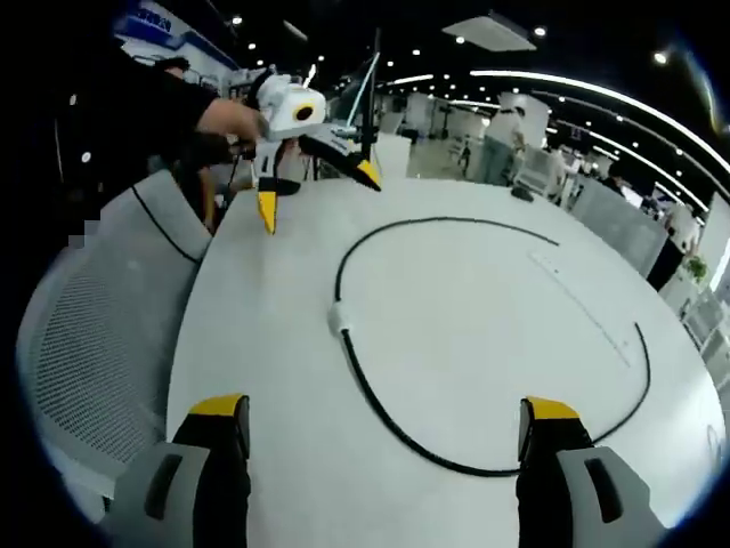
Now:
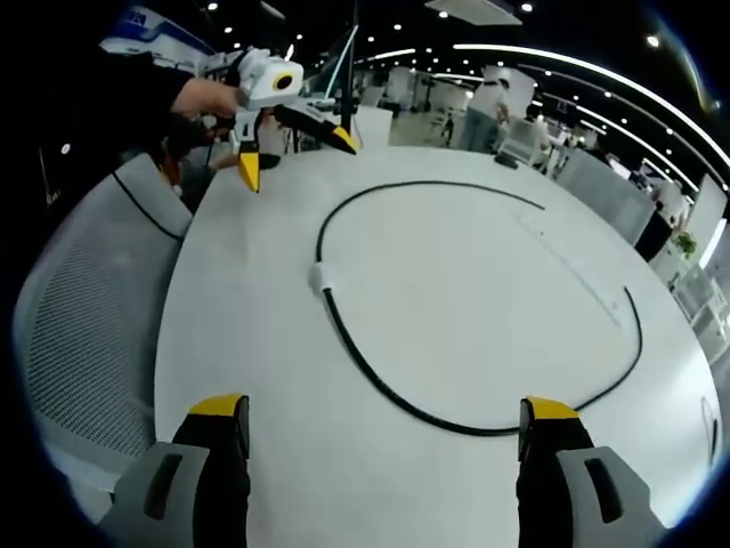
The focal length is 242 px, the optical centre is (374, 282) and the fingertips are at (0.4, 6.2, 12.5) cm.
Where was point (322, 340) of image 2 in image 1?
[338, 382]
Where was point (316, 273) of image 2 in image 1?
[335, 313]
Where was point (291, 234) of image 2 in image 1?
[310, 270]
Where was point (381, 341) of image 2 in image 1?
[396, 384]
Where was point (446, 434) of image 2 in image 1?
[452, 474]
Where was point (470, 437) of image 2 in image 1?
[474, 478]
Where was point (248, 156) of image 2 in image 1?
[265, 195]
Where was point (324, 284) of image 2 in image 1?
[342, 325]
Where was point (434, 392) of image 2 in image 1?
[445, 435]
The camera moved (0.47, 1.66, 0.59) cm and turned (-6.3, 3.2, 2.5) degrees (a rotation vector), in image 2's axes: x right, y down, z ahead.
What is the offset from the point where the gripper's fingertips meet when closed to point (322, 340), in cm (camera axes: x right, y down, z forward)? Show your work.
Match in image 1: (338, 382)
Lens distortion: too large to triangulate
Depth: about 19.7 cm
Right of the camera: about -4.4 cm
Down from the camera: about 4.9 cm
From the fingertips = (right, down, depth) - fingertips = (-4.4, 4.9, 19.7) - (0.4, 6.2, 12.5) = (-4.8, -1.3, 7.2) cm
If I closed now, would that point be between the fingertips? no
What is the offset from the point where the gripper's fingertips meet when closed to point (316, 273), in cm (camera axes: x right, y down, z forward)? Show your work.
Match in image 1: (335, 313)
Lens distortion: too large to triangulate
Depth: about 24.2 cm
Right of the camera = (x - centre x) * depth / focal length = (316 - 374) * 24.2 / 242 = -5.8 cm
Down from the camera = (y - centre y) * depth / focal length = (273 - 282) * 24.2 / 242 = -0.9 cm
From the fingertips = (right, down, depth) - fingertips = (-5.8, -0.9, 24.2) - (0.4, 6.2, 12.5) = (-6.2, -7.1, 11.7) cm
If I closed now, would that point be between the fingertips? no
